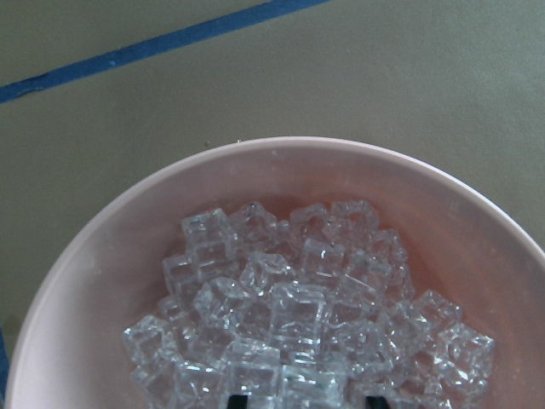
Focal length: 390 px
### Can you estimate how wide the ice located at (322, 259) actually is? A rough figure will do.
2 centimetres

